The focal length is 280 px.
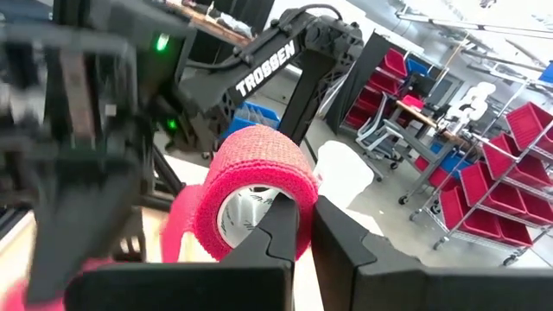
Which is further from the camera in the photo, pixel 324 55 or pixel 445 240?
pixel 445 240

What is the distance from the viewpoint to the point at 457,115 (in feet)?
9.59

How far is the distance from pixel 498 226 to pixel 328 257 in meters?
3.57

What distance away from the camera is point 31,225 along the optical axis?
1.261ft

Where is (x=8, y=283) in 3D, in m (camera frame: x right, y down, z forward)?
(-0.310, 0.145, 0.318)

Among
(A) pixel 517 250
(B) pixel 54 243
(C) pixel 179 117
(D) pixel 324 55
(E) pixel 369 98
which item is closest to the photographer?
(B) pixel 54 243

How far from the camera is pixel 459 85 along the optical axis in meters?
4.40

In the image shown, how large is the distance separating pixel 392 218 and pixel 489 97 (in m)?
1.57

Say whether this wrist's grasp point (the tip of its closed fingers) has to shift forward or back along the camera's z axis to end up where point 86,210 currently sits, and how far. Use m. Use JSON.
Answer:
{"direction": "forward", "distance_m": 0.029}

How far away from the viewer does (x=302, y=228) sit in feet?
0.32

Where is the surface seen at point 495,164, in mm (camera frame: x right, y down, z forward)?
(1944, 64, 2463)

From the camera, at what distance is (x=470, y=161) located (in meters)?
2.80

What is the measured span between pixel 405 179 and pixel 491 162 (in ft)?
5.01

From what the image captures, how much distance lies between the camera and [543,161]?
7.873 ft

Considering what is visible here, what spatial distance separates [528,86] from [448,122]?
27.64 inches

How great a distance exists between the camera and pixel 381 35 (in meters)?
4.09

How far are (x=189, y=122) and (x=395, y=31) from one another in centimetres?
532.4

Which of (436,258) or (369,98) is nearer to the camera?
(436,258)

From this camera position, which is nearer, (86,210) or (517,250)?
(86,210)

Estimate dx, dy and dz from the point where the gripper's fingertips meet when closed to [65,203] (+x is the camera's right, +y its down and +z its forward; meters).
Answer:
(-0.115, 0.004, 0.026)

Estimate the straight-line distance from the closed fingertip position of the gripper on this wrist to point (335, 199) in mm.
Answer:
1914

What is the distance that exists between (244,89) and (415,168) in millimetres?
3533

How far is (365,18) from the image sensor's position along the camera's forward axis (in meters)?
4.41

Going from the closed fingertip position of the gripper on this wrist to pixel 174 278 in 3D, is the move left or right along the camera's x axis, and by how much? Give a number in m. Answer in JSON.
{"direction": "left", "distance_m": 0.023}

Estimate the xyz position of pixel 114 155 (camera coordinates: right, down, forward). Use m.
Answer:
(-0.093, -0.001, 0.157)

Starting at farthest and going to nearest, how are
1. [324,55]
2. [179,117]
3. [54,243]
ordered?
[324,55] → [179,117] → [54,243]

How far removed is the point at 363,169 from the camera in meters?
1.89
